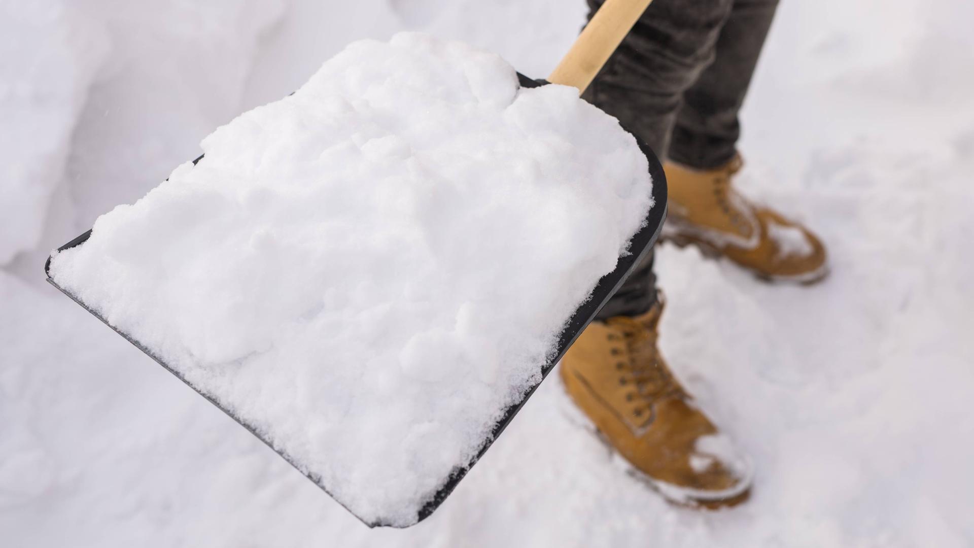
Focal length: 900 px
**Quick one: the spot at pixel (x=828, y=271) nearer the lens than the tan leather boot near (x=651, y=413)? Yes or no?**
No

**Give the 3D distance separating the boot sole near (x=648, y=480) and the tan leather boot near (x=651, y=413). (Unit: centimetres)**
~7.8 centimetres

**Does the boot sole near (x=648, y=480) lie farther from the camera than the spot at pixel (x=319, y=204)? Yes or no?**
Yes

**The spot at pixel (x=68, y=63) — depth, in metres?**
~1.117 metres

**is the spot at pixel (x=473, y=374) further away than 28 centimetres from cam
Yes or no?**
Yes

